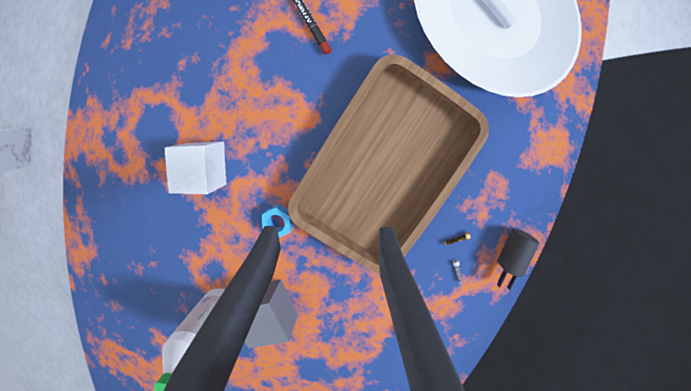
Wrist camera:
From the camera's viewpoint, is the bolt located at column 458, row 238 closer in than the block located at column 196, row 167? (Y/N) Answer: N.
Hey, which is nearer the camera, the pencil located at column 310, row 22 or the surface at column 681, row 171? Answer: pencil located at column 310, row 22
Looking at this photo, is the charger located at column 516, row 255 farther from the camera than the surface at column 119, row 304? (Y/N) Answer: N.
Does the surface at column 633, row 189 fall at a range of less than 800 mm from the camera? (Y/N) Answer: Y.
